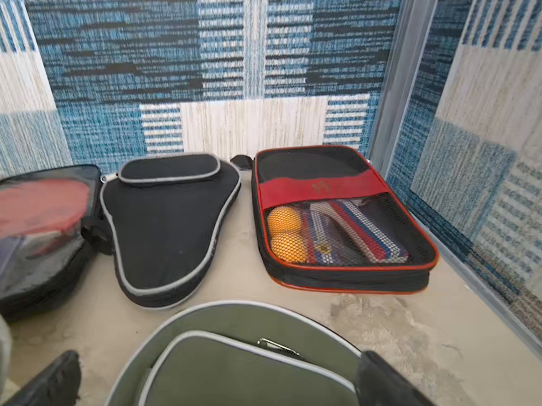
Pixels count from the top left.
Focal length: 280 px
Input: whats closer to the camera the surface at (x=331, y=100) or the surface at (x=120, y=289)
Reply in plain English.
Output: It's the surface at (x=120, y=289).
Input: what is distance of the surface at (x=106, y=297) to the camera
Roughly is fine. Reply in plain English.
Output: Somewhere near 26cm.
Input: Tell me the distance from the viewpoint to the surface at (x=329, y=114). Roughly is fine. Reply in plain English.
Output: Roughly 53cm from the viewpoint.
